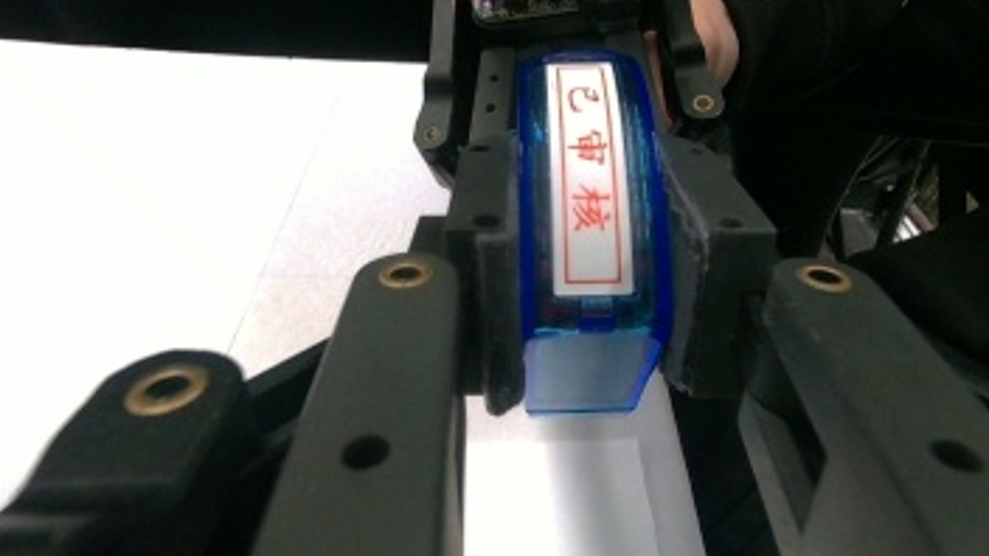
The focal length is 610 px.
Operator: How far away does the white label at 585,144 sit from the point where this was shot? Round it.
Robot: 10 centimetres.
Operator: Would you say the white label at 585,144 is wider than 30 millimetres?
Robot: Nope.
